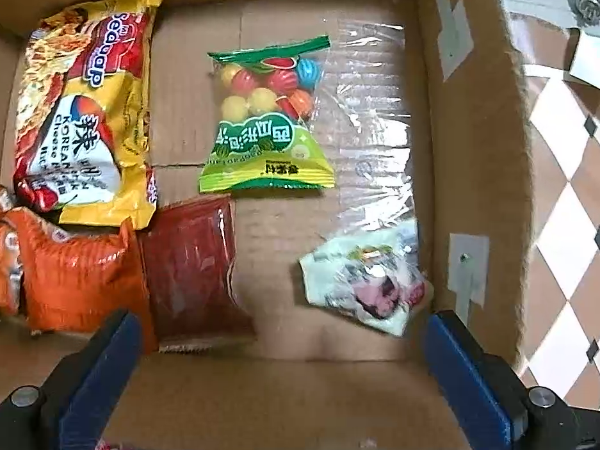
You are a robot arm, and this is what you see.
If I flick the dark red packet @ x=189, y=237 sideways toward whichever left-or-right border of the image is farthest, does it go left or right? right
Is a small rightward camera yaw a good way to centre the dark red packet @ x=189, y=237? no
